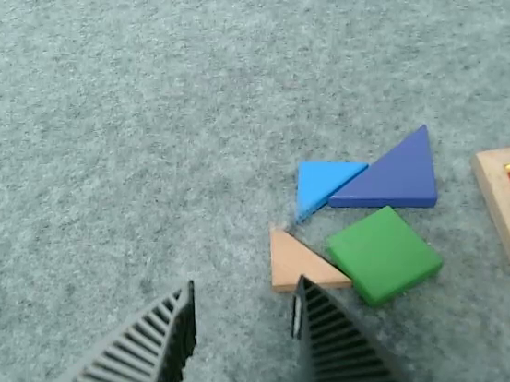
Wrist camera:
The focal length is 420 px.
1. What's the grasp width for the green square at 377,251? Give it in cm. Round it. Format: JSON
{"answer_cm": 3}
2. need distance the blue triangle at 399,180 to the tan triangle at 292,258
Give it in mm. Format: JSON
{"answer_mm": 64}
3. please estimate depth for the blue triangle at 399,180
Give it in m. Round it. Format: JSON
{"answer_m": 0.19}
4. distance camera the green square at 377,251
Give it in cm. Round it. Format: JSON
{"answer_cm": 17}
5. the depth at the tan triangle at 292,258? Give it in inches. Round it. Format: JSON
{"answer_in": 7}
